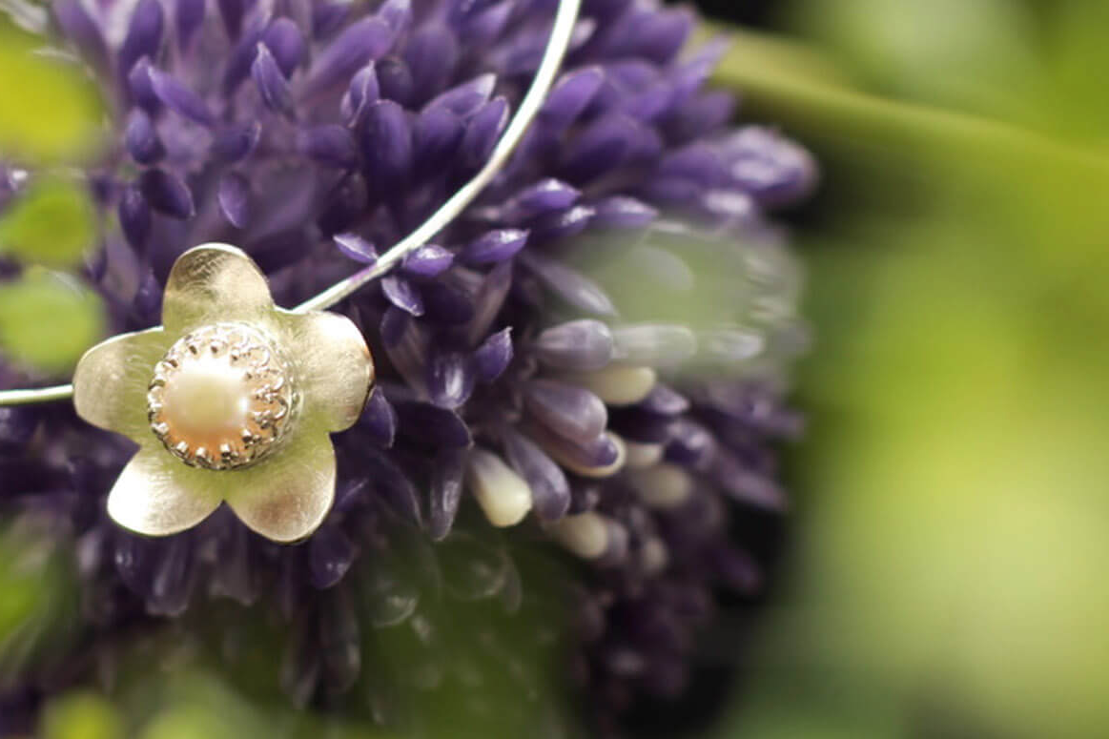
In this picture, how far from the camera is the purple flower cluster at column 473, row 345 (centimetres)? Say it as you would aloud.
Twelve centimetres.
